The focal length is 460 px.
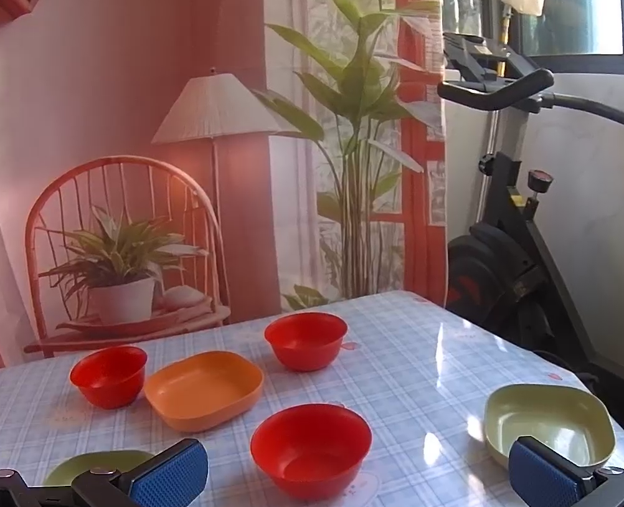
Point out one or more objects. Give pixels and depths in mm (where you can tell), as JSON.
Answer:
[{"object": "exercise bike", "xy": [561, 291], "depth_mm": 896}, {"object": "table", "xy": [429, 370], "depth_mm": 632}, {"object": "orange square plate", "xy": [203, 388], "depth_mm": 621}, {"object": "green plate", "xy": [89, 465]}]

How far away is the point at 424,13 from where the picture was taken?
3.097ft

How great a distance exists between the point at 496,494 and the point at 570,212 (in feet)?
3.383

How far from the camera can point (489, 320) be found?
1083 mm

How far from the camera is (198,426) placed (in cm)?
52.3

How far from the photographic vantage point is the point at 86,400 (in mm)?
621

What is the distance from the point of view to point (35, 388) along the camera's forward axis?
2.173 feet

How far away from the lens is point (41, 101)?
2.576ft

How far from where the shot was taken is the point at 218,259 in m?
0.980

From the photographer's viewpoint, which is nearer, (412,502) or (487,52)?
(412,502)

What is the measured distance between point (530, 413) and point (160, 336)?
76.5cm

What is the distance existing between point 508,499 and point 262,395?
1.139 ft

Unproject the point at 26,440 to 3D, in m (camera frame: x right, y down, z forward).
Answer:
(-0.407, 0.237, 0.522)

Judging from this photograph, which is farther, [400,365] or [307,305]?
[307,305]

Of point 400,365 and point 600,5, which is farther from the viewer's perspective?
point 600,5

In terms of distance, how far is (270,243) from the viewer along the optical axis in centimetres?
100.2

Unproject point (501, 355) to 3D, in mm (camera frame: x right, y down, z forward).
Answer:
(291, 152, 662)

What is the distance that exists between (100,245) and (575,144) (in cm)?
122.1
